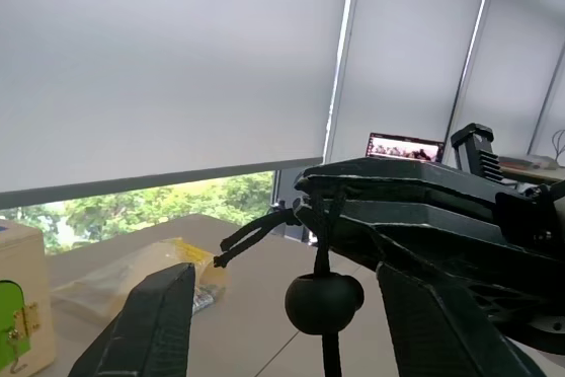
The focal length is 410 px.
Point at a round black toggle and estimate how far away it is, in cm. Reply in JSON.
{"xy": [321, 304], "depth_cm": 10.2}
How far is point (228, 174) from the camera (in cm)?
110.7
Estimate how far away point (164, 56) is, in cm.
81.7
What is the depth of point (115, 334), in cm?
6.8
